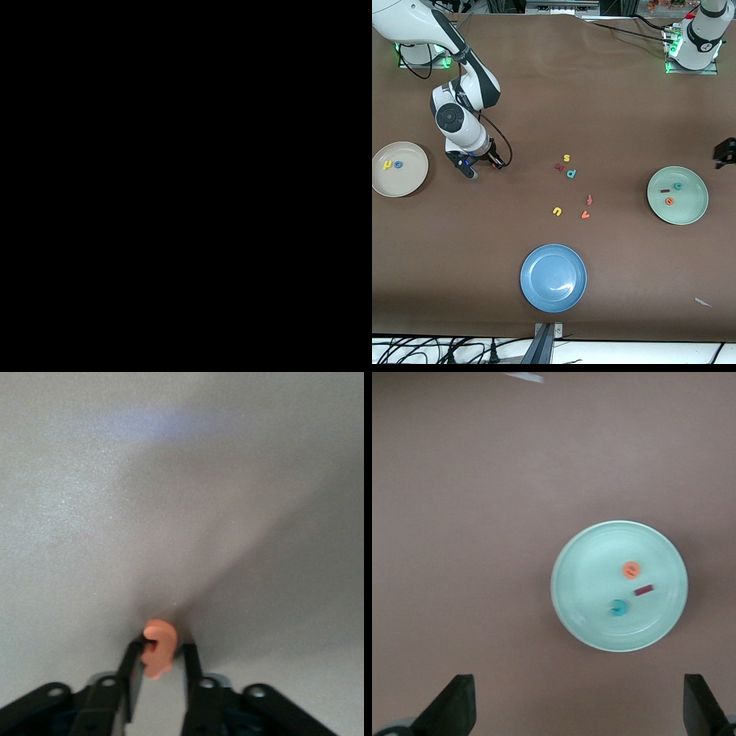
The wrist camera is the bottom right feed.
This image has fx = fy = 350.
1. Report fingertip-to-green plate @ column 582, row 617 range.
378 mm
